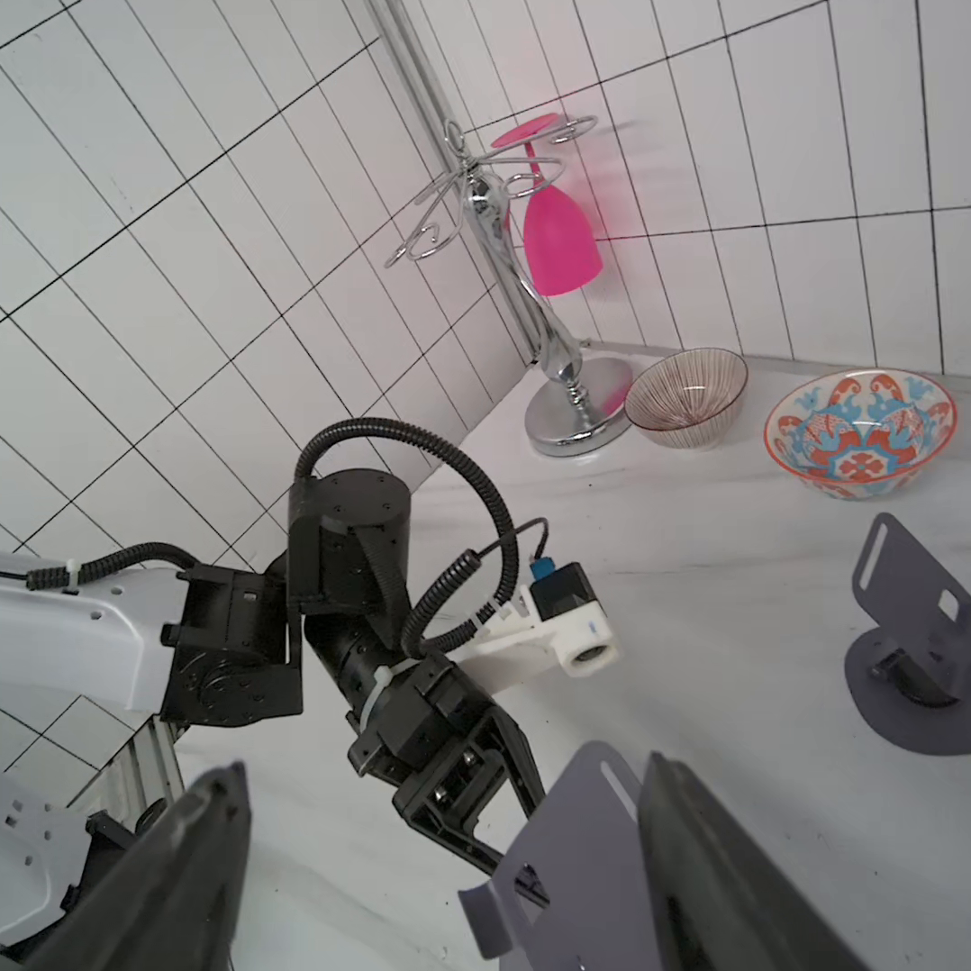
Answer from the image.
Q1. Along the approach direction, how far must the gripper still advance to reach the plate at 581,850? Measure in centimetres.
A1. 5.1 cm

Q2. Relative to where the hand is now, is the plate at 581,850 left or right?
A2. right

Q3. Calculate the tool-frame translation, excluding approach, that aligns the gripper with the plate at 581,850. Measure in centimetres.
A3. right 4.2 cm; down 9.2 cm

